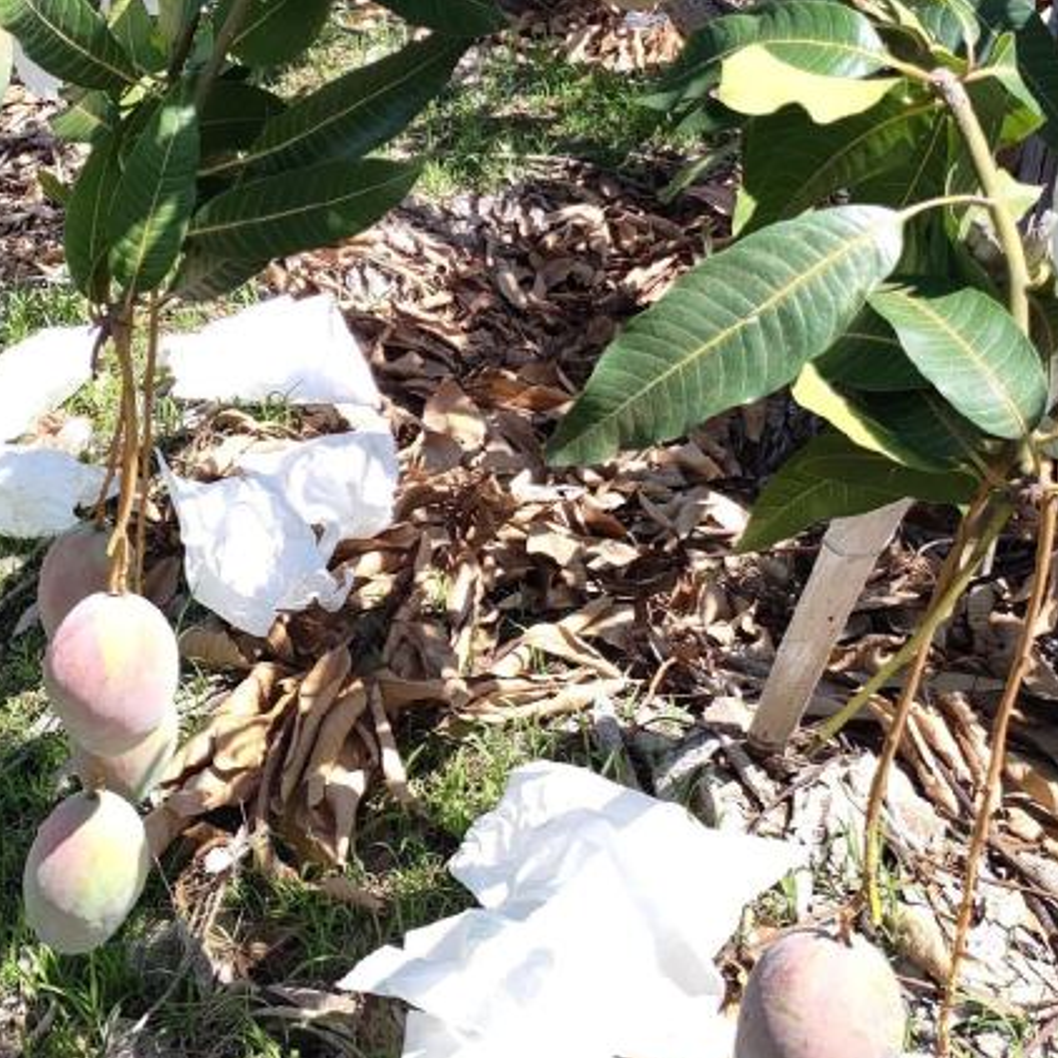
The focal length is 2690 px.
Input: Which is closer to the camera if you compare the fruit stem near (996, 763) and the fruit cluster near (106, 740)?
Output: fruit stem
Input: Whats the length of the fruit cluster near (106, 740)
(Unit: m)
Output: 0.24
